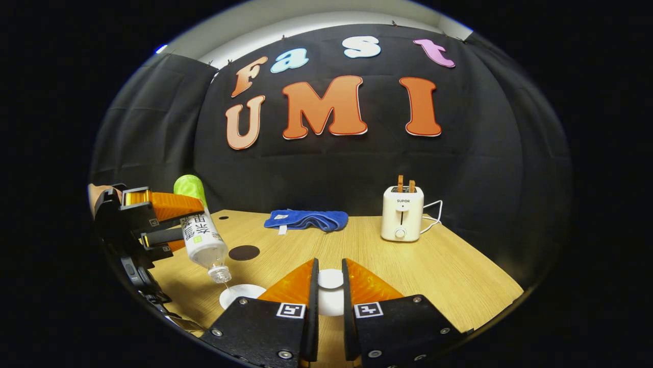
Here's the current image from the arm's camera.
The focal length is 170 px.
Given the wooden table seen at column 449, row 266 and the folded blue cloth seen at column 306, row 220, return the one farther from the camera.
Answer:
the folded blue cloth
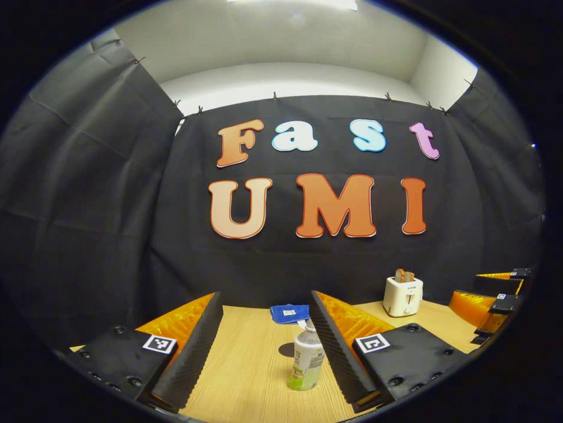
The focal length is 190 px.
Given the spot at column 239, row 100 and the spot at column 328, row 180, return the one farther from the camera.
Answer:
the spot at column 239, row 100
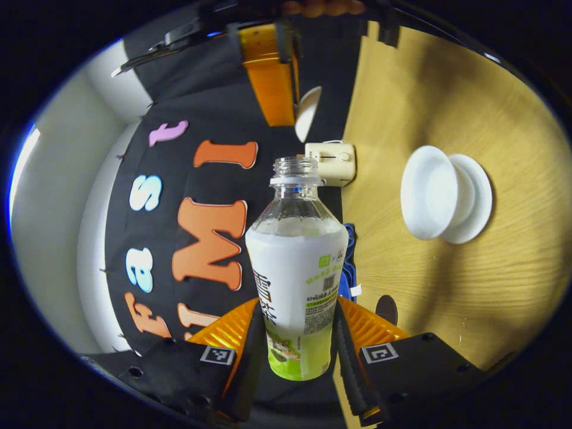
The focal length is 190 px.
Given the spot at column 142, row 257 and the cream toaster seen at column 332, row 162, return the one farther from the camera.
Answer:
the spot at column 142, row 257
